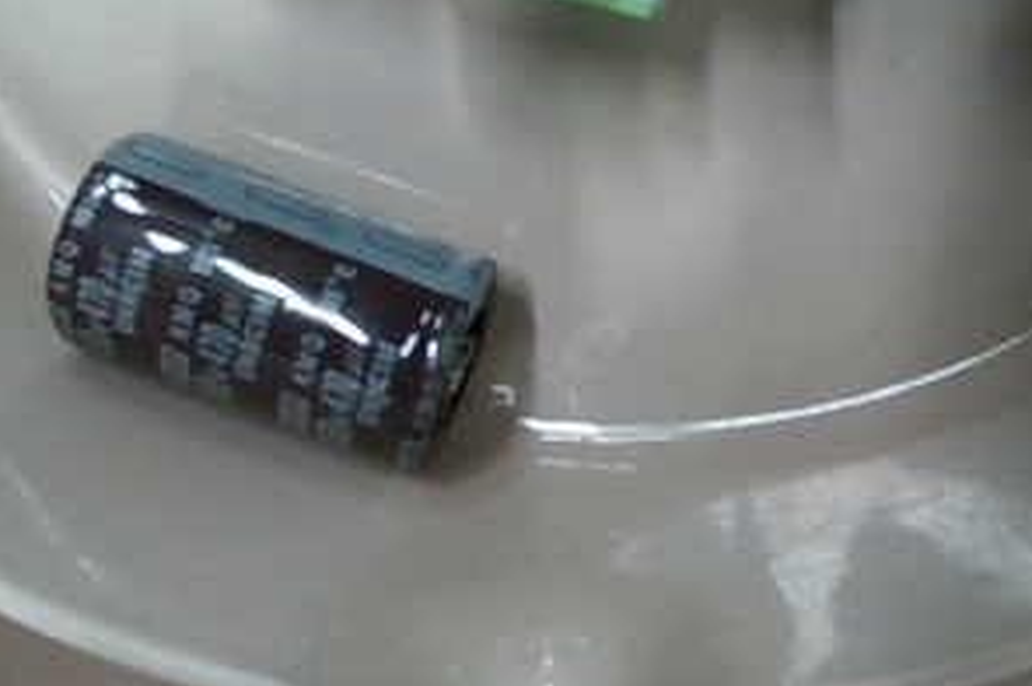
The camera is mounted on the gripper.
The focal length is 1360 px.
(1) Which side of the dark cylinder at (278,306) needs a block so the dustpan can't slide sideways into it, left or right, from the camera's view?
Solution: Right.
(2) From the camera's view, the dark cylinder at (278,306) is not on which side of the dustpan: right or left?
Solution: Right.
